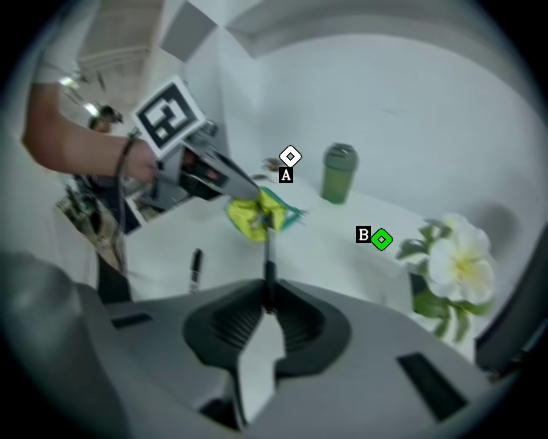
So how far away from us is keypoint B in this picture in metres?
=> Around 0.230 m.
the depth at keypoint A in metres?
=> Somewhere near 0.584 m.
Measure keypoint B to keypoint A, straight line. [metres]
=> Estimated: 0.509 m.
